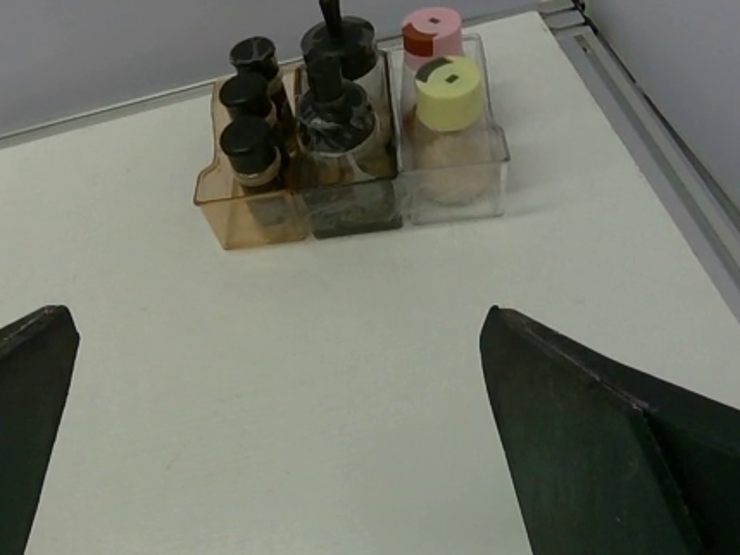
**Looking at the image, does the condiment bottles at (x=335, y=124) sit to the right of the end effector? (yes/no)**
yes

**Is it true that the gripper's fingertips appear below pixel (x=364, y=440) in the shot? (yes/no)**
no

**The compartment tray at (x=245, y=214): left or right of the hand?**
left

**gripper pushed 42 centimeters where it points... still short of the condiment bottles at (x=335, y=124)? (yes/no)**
no

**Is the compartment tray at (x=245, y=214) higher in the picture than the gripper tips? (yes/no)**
yes

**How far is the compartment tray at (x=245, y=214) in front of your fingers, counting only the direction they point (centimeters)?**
28.1 centimeters

